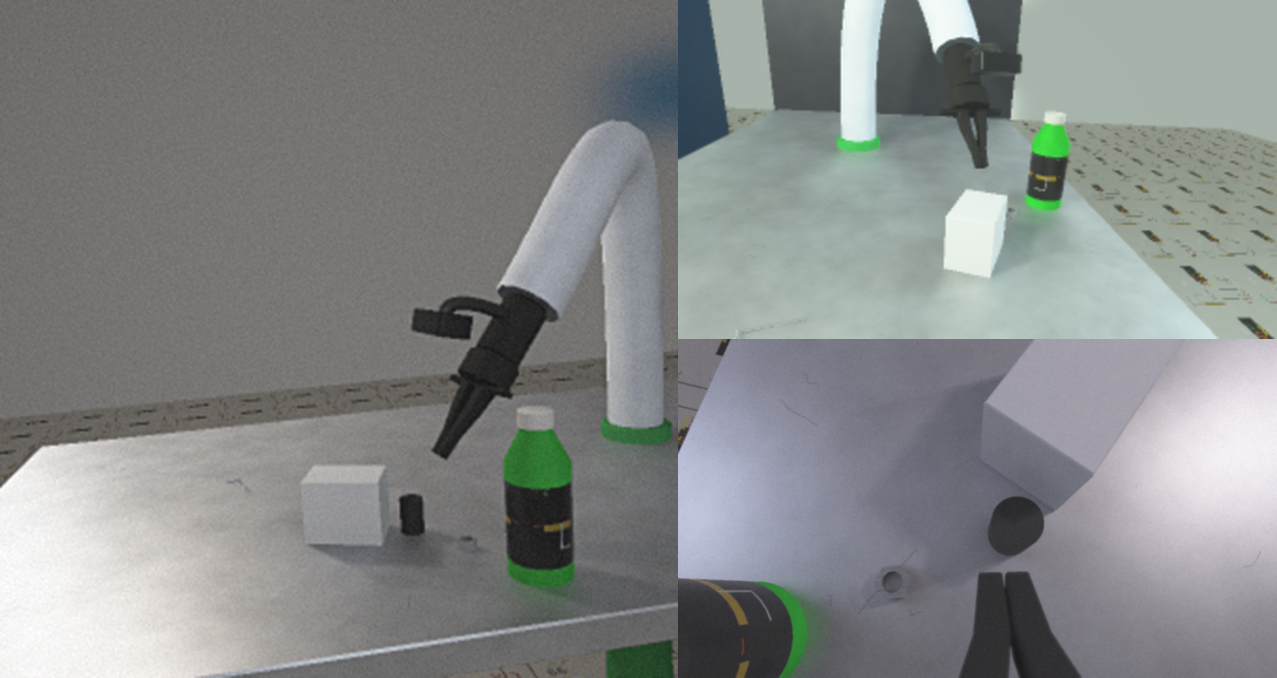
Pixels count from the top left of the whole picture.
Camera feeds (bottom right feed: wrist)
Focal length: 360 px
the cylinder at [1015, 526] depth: 16 cm
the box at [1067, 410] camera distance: 14 cm
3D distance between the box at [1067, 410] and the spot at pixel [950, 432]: 8 cm
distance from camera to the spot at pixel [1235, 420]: 21 cm
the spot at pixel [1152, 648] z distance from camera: 18 cm
